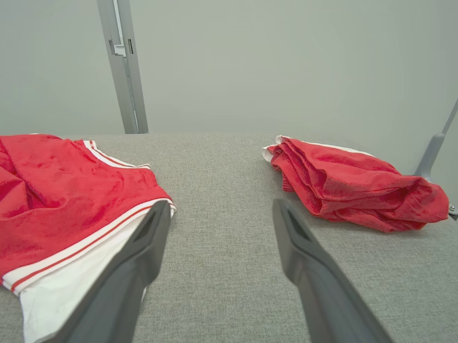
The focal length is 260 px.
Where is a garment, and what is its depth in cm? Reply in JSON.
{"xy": [351, 189], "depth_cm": 23.2}
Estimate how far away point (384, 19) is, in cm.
64.1
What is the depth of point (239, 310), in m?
0.197
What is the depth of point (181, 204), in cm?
29.1
